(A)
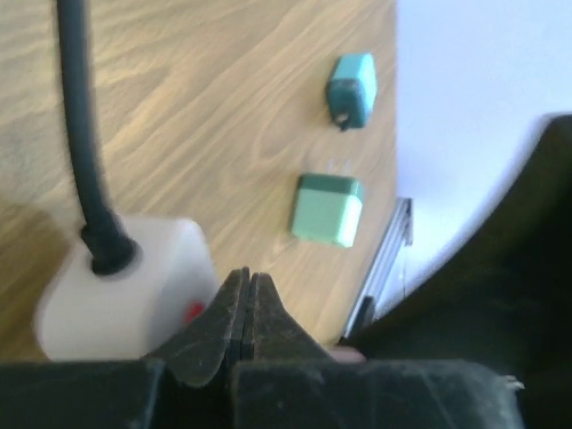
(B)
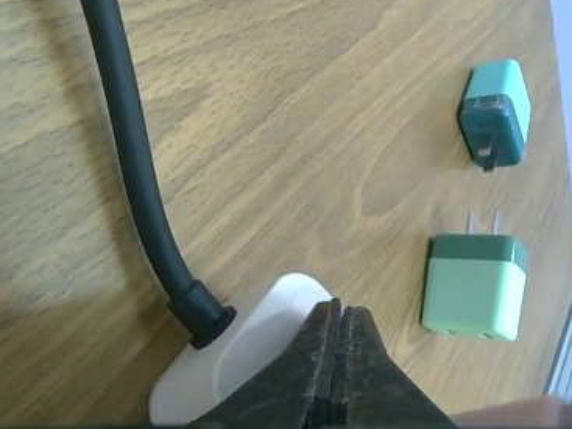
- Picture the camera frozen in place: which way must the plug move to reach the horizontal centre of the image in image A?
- right
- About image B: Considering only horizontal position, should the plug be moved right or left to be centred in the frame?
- left
